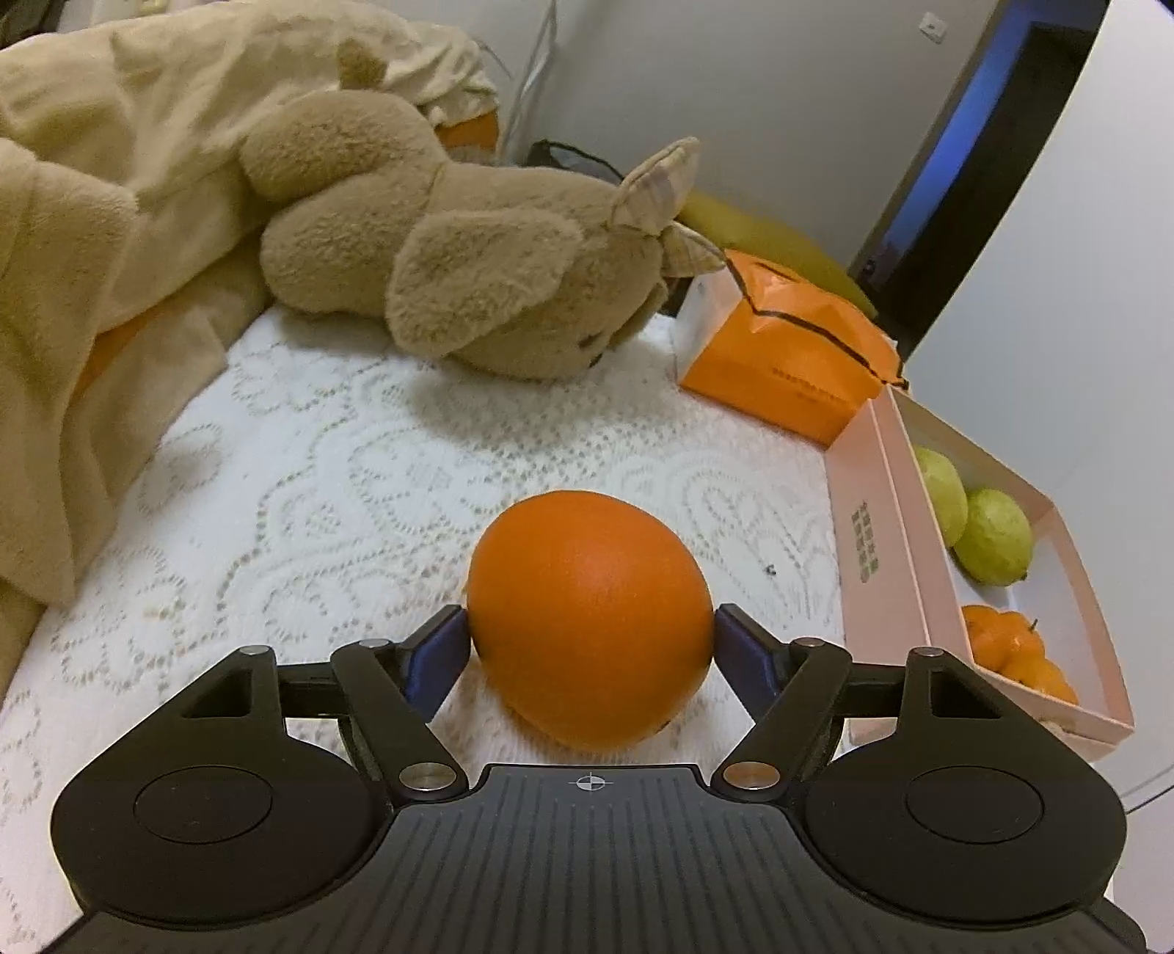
In Hebrew reading order, which of the large orange at (588, 601) or the orange package would be read last?
A: the orange package
B: the large orange

B

When painting this scene from back to front, would the orange package be painted after the beige plush dog?
A: yes
B: no

B

Suppose both were swapped for identical balls at the same spots. Which ball would appear larger, the large orange at (588, 601) or the orange package?
A: the large orange
B: the orange package

A

Quick one: tapping the beige plush dog to move it nearer the orange package. right or left side, as seen in the image?
A: right
B: left

B

Which half of the frame is the better place to drop a tool that must not touch the part of the pink box at (907, 591), right or left?
A: right
B: left

B

